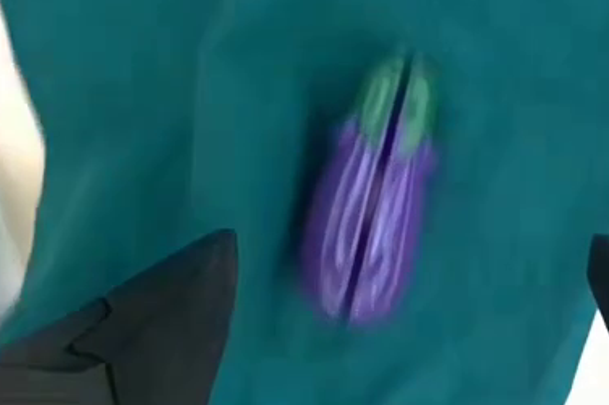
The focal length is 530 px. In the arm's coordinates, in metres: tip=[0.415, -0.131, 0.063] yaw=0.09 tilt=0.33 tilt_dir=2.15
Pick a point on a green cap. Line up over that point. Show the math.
Green cap: at (378, 102)
Going straight down, the gripper lands at: (419, 226)
Offset right in the image ≈ -0.012 m
Offset up in the image ≈ 0.034 m
Image right, in the arm's axes = (cos(yaw), sin(yaw)) = (cos(0.09), sin(0.09)) = (0.996, 0.090)
Image up, in the arm's axes = (-sin(yaw), cos(yaw)) = (-0.090, 0.996)
Move = offset right × image right + offset up × image up = -0.012 × (0.996, 0.090) + 0.034 × (-0.090, 0.996) = (-0.015, 0.033) m
Goal = tip + move = (0.415, -0.131) + (-0.015, 0.033) = (0.400, -0.098) m
Length of the move = √((-0.015)² + 0.033²) = 0.036 m
Lined up already (within 0.02 m)? 0.036 ≥ 0.02, so no
